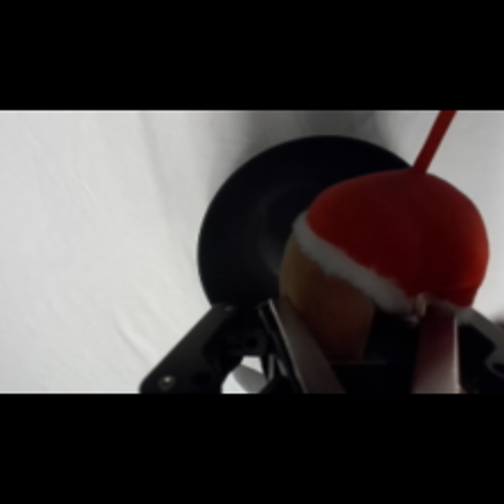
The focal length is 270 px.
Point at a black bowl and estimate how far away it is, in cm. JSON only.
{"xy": [246, 232], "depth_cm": 24.3}
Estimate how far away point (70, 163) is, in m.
0.255
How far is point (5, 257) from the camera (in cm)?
29.7
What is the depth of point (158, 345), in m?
0.314
